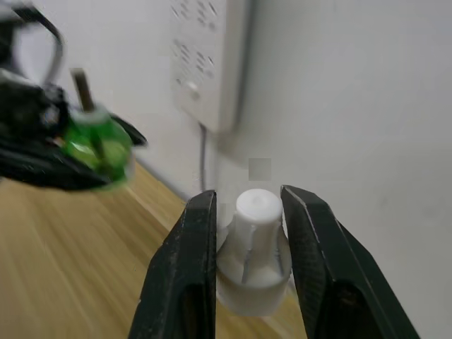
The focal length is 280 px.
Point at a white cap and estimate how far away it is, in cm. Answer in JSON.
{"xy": [253, 257], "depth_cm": 8.5}
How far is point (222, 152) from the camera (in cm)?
35.0
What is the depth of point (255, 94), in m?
0.275
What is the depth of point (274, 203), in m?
0.084
